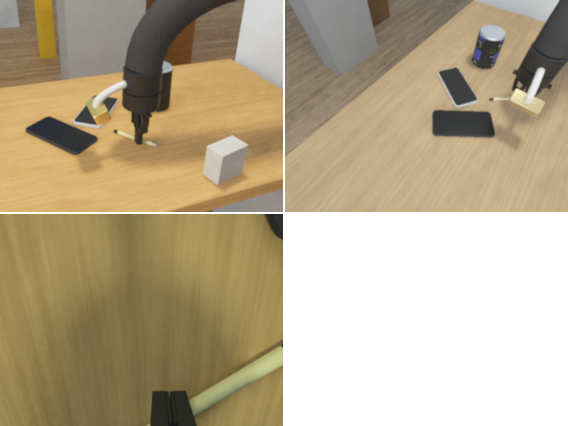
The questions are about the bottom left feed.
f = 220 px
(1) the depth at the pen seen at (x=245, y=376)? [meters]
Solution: 0.102 m
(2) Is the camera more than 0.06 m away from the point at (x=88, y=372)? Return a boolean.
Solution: True
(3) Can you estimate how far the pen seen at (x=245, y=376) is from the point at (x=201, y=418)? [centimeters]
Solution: 3.9 cm
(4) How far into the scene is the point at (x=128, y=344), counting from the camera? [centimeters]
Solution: 10.4 cm
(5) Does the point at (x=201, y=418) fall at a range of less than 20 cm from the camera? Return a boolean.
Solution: True
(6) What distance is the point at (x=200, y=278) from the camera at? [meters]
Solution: 0.090 m
